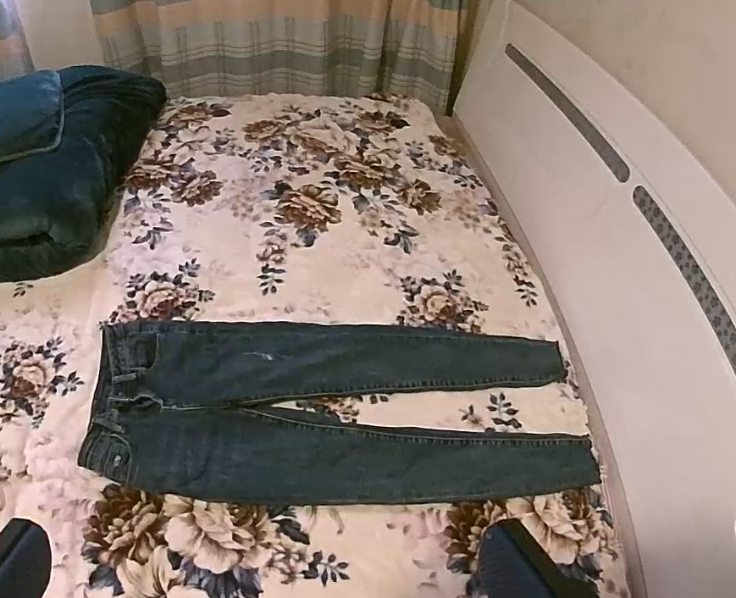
Question: Check which of point (423,129) and the dark blue denim jeans located at (335,430) is farther from the camera.
a. the dark blue denim jeans located at (335,430) b. point (423,129)
Answer: b

Question: Check which of the floral cream bedspread located at (192,566) and point (380,211) is farther from the camera.
a. the floral cream bedspread located at (192,566) b. point (380,211)
Answer: b

Question: Check which of point (114,254) and point (284,563) is farther from the camera.
a. point (114,254) b. point (284,563)
Answer: a

Question: Check which of point (334,467) and point (428,117) is farther from the camera.
a. point (334,467) b. point (428,117)
Answer: b

Question: what's the real distance the floral cream bedspread located at (192,566) to the dark blue denim jeans located at (335,430)
a. 80.7 cm b. 20.0 cm c. 31.9 cm d. 50.7 cm
Answer: c

